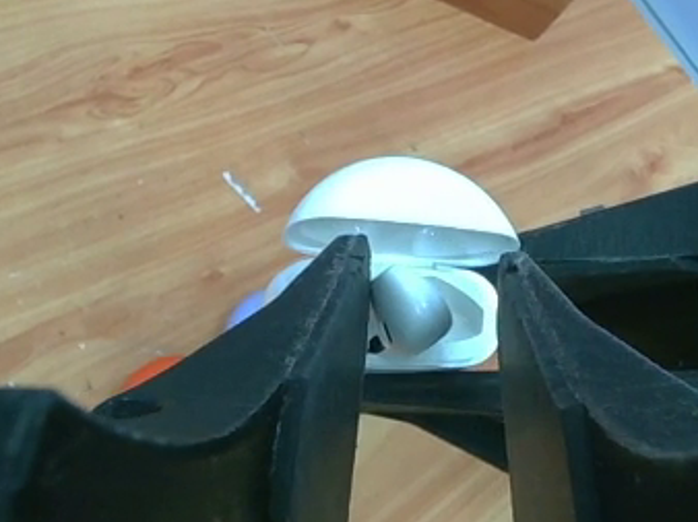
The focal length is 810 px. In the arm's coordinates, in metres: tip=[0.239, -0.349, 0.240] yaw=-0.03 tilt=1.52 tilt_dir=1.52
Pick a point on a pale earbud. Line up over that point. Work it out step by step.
Pale earbud: pixel (414, 312)
Spot straight below the gripper: (408, 287)
Error right in the image ≈ 0.001 m
Error up in the image ≈ -0.005 m
Image right, in the arm's axes = (cos(yaw), sin(yaw)) = (cos(-0.03), sin(-0.03)) = (1.000, -0.030)
Image up, in the arm's axes = (-sin(yaw), cos(yaw)) = (0.030, 1.000)
Move = error right · image right + error up · image up = 0.001 · (1.000, -0.030) + (-0.005) · (0.030, 1.000) = (0.001, -0.005) m
New position = tip + move = (0.239, -0.349) + (0.001, -0.005) = (0.240, -0.354) m
Distance to move = √(0.001² + (-0.005)²) = 0.005 m
Lined up to begin with (within 0.02 m)? 0.005 < 0.02, so yes
